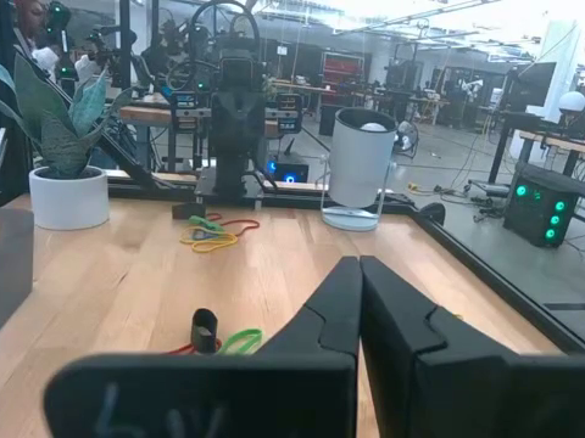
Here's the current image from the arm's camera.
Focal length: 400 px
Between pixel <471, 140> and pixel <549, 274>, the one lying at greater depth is pixel <471, 140>.
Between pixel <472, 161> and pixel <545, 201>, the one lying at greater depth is pixel <472, 161>.
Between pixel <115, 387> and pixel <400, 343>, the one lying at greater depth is pixel <400, 343>.
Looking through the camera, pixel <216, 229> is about 2 ft away.
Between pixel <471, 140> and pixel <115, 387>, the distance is 16 ft.
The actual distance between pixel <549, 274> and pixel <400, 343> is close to 11 ft.
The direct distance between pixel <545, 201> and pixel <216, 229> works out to 11 ft.
